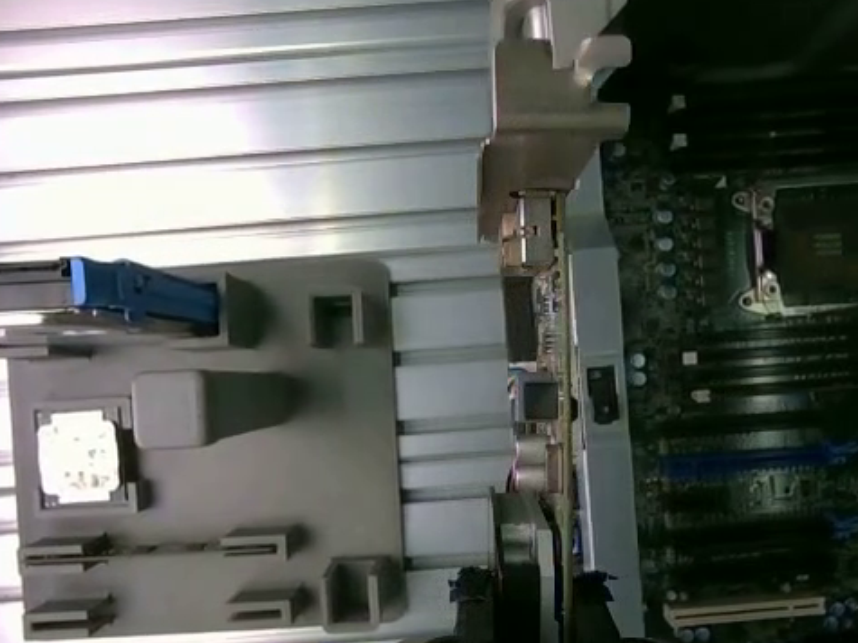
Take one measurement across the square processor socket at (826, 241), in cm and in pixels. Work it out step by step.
True size ~ 6.6 cm
Edge pixels: (824, 184), (830, 303)
Size in the image = sqrt((830 - 824)**2 + (303 - 184)**2) = 119 px
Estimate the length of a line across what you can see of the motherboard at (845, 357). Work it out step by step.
True size ~ 30.6 cm
Edge pixels: (834, 80), (856, 630)
Size in the image = sqrt((856 - 834)**2 + (630 - 80)**2) = 550 px
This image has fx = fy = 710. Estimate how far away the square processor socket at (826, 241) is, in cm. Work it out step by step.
Distance from the camera = focal length * true size / size in the image = 710 * 6.6 / 119 = 39.4 cm
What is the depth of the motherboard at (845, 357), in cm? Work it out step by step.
Distance from the camera = focal length * true size / size in the image = 710 * 30.6 / 550 = 39.5 cm
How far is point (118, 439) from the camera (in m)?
0.390
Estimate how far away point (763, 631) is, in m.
0.395
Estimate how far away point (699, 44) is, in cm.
34.5
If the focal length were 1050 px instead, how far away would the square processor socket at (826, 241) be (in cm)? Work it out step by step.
Distance from the camera = focal length * true size / size in the image = 1050 * 6.6 / 119 = 58.2 cm
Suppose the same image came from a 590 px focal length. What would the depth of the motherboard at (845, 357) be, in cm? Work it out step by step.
Distance from the camera = focal length * true size / size in the image = 590 * 30.6 / 550 = 32.8 cm
